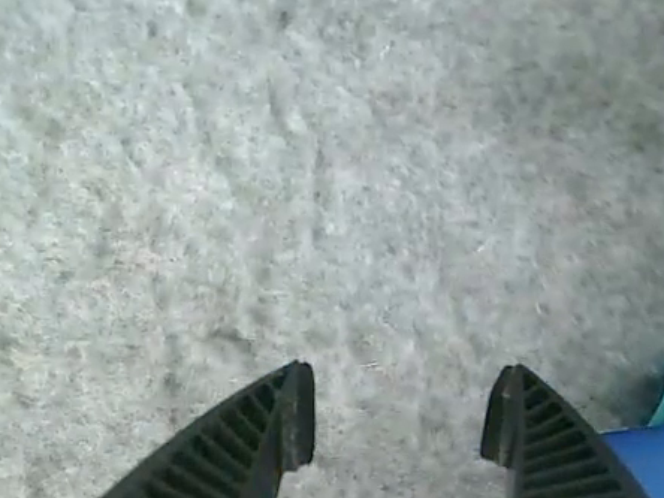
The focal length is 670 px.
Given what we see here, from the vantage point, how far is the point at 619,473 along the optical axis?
95 millimetres

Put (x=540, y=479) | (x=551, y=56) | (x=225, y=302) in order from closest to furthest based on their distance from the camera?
(x=540, y=479), (x=551, y=56), (x=225, y=302)

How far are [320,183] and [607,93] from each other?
84mm

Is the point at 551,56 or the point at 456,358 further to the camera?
the point at 456,358

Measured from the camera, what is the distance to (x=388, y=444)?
0.227 meters

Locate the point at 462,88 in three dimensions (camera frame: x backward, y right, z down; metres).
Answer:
(-0.187, 0.036, -0.044)

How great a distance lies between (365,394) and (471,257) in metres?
0.058

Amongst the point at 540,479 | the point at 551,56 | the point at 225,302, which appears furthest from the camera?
the point at 225,302

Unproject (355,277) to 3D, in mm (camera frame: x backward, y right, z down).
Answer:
(-207, 7, 9)

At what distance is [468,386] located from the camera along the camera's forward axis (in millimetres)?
219

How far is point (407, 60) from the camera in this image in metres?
0.185

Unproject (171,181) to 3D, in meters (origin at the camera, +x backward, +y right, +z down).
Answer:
(-0.199, -0.046, -0.019)

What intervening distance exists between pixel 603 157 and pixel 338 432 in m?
0.122

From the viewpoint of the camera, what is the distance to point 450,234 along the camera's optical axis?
0.660 ft

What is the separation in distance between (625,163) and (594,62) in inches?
1.21

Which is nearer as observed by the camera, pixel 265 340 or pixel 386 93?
pixel 386 93

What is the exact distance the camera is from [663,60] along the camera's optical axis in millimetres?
182

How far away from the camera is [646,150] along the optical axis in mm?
190

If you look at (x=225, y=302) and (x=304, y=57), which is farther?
(x=225, y=302)

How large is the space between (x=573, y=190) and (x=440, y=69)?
0.174 ft

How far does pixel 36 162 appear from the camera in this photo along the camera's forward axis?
199mm

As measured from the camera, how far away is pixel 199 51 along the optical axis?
0.187 meters

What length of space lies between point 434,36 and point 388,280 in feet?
0.235
